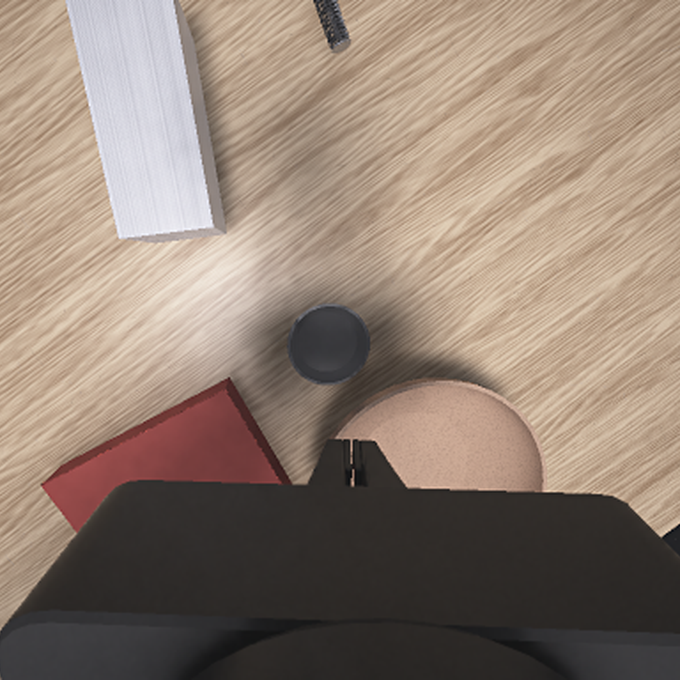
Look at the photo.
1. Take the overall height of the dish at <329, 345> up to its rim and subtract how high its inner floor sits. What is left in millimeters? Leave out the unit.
9
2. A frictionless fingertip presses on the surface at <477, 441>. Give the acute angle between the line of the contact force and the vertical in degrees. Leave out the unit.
30
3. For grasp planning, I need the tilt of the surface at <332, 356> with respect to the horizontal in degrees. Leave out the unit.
0
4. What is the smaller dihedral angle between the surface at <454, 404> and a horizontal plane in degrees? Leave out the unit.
35
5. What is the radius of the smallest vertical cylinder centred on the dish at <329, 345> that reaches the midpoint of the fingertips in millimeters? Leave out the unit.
17
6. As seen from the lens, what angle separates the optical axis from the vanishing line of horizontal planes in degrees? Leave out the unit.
76
